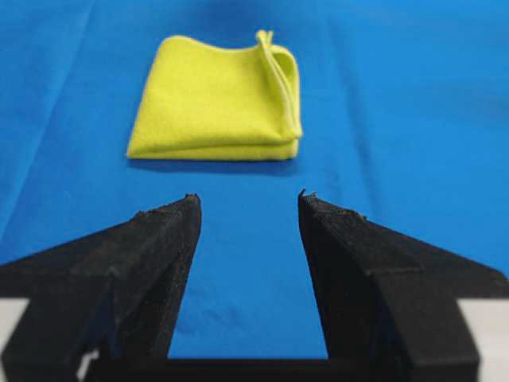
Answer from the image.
For the bright-yellow fuzzy microfibre towel, the width is 13.5 centimetres.
Looking through the camera, the bright-yellow fuzzy microfibre towel is about 43.2 centimetres away.
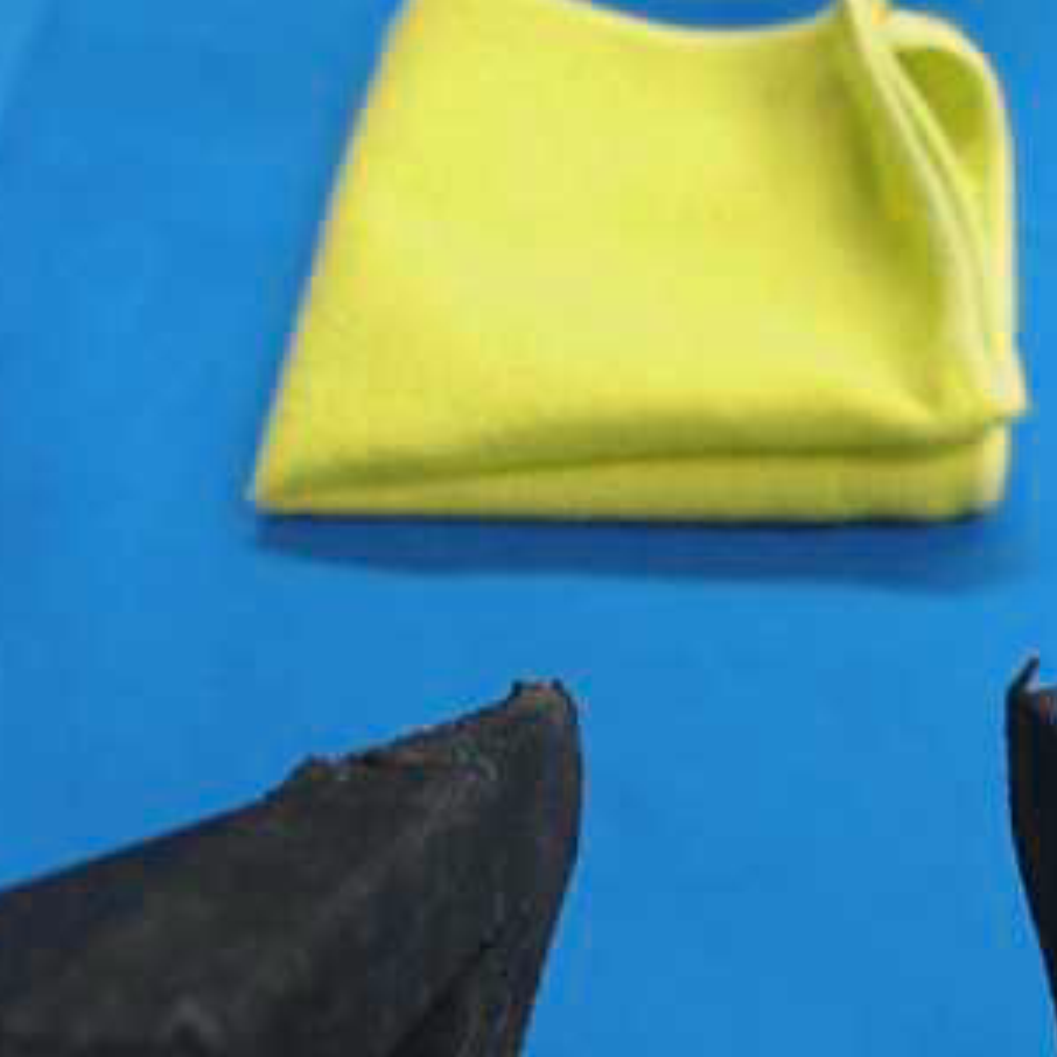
Looking through the camera, the bright-yellow fuzzy microfibre towel is about 43.1 centimetres away.
